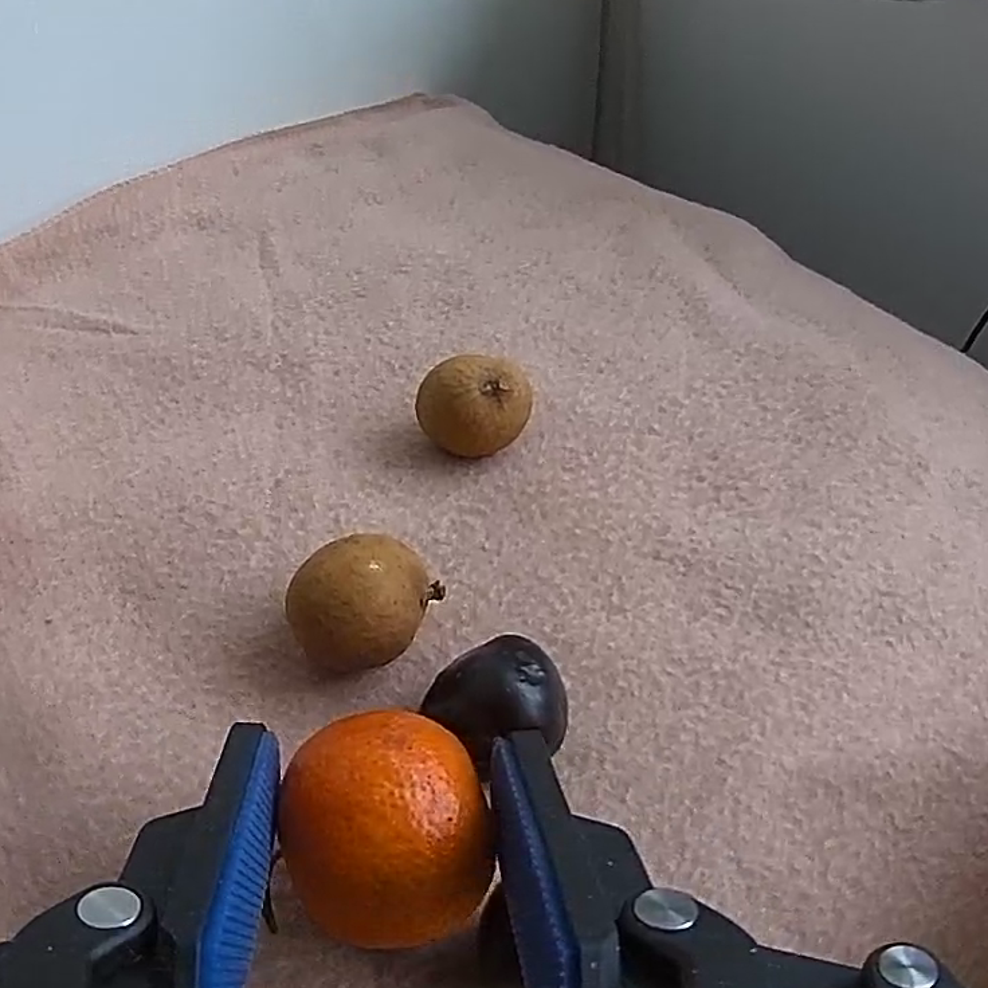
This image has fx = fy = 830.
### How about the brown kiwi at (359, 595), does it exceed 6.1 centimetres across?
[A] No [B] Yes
A

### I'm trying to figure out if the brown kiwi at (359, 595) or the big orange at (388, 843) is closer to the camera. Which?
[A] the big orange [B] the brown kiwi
A

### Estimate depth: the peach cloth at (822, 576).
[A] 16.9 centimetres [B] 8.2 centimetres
A

